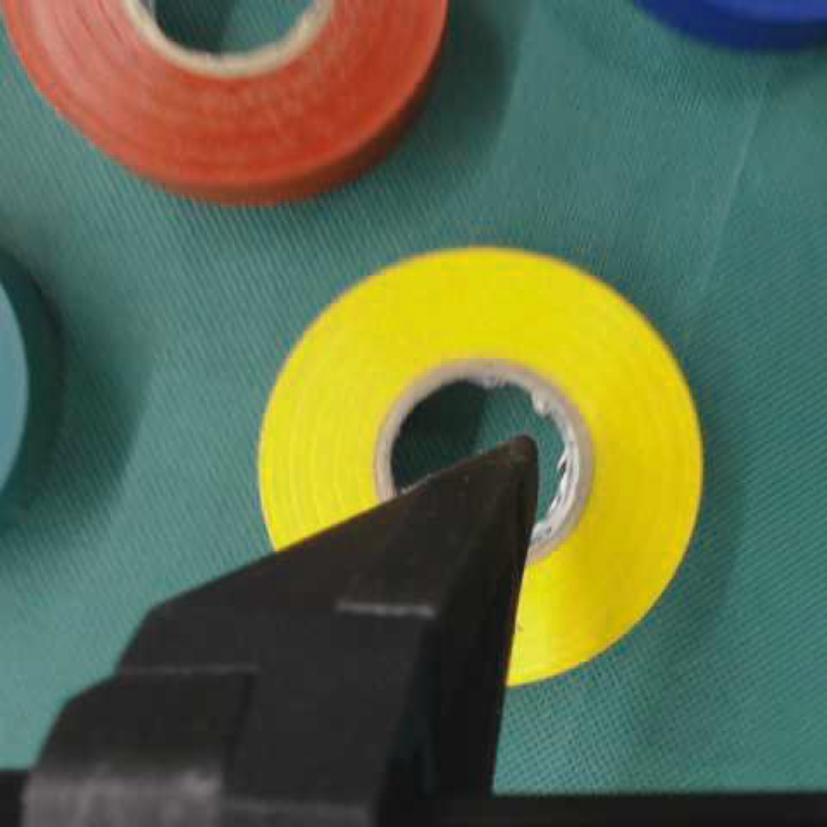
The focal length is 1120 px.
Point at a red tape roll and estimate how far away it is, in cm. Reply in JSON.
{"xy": [278, 121], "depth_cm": 18.5}
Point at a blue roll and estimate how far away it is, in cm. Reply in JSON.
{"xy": [28, 336], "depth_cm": 18.3}
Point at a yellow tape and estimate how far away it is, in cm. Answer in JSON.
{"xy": [457, 309], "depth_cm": 18.6}
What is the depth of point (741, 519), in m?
0.207
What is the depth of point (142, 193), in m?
0.200
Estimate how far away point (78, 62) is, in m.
0.183
